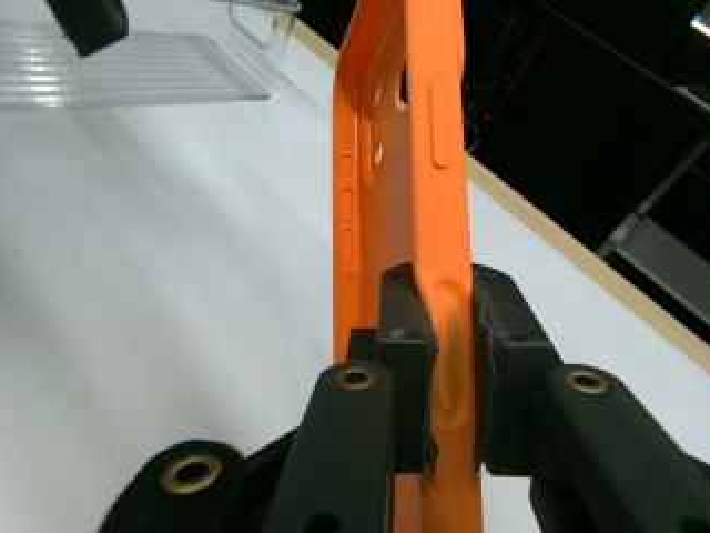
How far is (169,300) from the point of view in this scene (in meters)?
0.219

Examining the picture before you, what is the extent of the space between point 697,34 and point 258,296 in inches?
53.92

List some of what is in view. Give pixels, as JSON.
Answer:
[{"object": "tray", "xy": [92, 67]}]

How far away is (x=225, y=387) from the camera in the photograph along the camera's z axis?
19.8 centimetres

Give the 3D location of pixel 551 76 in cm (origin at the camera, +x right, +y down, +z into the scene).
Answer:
(60.3, -58.2, 142.8)

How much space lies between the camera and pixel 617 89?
1.158m

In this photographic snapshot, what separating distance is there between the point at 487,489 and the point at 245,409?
0.108 m

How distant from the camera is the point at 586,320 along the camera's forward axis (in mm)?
329

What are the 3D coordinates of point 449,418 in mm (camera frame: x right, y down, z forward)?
(16, 25, 78)

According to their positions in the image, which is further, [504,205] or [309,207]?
[504,205]

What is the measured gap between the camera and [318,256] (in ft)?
0.901

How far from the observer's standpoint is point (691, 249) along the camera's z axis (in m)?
1.354

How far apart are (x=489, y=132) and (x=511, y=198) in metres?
1.322

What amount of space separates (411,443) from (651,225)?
63.64 inches

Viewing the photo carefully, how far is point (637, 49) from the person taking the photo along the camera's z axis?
1.191 m

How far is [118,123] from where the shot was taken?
297 mm

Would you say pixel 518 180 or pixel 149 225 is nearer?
pixel 149 225

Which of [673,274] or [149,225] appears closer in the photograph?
[149,225]
